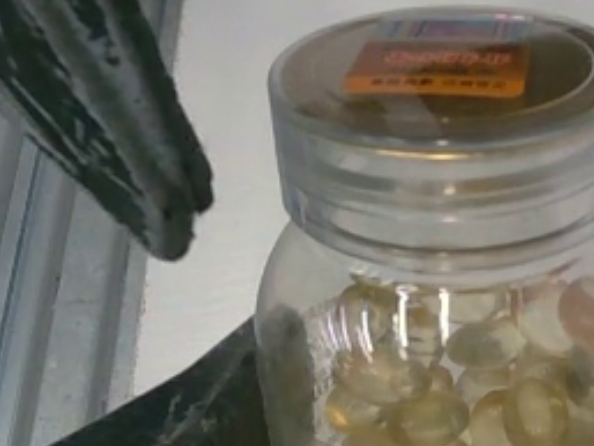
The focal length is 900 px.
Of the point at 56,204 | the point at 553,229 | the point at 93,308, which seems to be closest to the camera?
the point at 553,229

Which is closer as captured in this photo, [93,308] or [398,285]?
[398,285]

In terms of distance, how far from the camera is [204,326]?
38.4 cm

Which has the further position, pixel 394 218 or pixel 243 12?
pixel 243 12

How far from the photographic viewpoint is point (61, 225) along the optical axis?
430 millimetres

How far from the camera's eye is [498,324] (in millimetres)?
93

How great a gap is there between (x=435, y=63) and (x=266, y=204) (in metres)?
0.311

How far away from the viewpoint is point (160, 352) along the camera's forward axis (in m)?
0.384

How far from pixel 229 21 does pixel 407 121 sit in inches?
15.08

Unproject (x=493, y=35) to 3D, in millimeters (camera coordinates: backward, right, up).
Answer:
(-98, 22, 21)

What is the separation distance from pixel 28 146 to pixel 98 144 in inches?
15.44

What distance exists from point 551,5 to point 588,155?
35.6 cm

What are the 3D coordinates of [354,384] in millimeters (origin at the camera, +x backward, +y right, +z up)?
(-99, 6, -18)

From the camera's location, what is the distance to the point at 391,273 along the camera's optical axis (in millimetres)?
95

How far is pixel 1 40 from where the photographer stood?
0.084 metres

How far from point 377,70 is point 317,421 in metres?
0.040

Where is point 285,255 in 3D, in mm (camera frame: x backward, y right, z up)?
(-108, -1, -4)

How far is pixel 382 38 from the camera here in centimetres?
10.1

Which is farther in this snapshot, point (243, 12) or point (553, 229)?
point (243, 12)

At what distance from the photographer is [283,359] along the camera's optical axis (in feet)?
0.354

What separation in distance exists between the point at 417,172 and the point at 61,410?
329 mm

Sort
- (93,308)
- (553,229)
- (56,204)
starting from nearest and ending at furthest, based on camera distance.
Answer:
(553,229) → (93,308) → (56,204)

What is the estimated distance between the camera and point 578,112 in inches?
3.31
